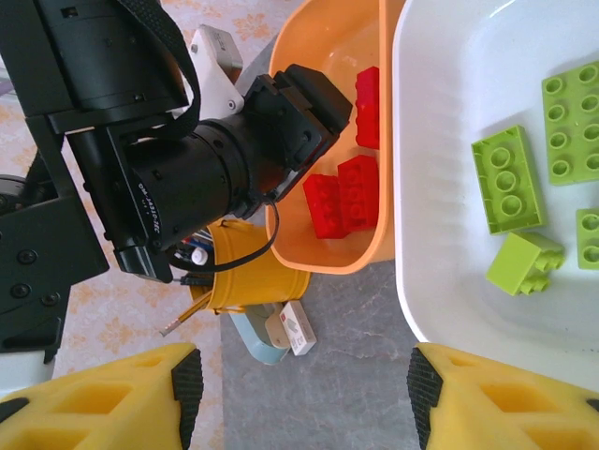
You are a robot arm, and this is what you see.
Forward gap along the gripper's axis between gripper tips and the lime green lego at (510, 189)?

~5.6 inches.

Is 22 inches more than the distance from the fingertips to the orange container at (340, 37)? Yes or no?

Yes.

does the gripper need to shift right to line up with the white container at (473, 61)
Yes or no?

Yes.

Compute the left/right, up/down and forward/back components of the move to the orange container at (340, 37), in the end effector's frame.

1.4 inches right, 3.1 inches up and 13.5 inches forward.

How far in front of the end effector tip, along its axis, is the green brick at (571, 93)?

~5.7 inches.

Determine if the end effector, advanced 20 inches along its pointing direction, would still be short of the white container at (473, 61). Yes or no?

No.

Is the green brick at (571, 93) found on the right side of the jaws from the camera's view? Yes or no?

Yes.

